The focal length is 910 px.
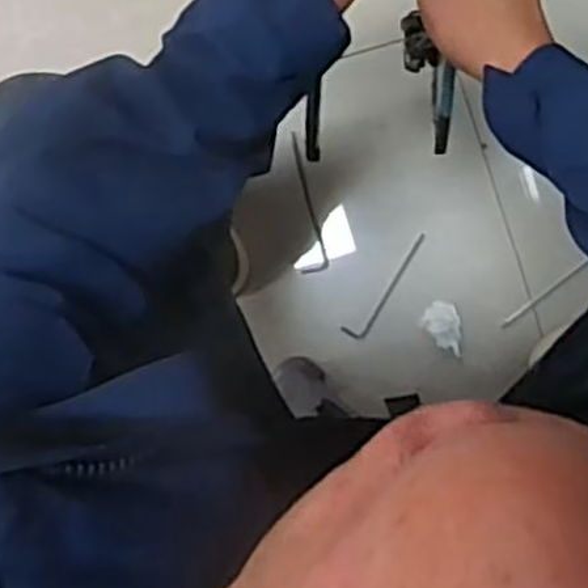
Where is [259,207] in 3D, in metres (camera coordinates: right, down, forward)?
(-0.038, -0.096, 1.008)

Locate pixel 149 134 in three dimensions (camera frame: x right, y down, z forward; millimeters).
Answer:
(-75, -83, 468)

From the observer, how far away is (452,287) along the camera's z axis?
1.010 meters

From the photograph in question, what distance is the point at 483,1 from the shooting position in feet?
1.708

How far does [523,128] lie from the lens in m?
0.517

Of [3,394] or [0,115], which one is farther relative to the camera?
[0,115]

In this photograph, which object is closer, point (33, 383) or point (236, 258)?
point (33, 383)

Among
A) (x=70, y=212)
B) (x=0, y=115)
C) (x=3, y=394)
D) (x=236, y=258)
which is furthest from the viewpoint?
(x=236, y=258)

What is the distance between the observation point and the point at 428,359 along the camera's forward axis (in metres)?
1.015

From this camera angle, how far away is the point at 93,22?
1.058 meters

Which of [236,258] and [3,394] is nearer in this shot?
[3,394]

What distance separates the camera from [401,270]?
1016 millimetres

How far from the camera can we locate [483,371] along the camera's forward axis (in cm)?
100.9

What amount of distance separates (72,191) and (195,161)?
65 mm

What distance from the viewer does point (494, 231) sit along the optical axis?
3.308ft

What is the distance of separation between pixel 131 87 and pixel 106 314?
4.76 inches

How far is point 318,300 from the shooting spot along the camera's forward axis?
1.032 metres

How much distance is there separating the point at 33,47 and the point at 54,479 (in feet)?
2.944

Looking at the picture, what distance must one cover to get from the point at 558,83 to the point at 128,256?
0.255 meters

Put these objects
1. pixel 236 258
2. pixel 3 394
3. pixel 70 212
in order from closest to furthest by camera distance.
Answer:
pixel 3 394, pixel 70 212, pixel 236 258

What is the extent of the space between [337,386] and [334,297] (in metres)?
0.098

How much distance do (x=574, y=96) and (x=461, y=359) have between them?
21.53 inches

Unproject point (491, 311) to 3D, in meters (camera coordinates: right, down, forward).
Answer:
(0.217, 0.018, 1.008)
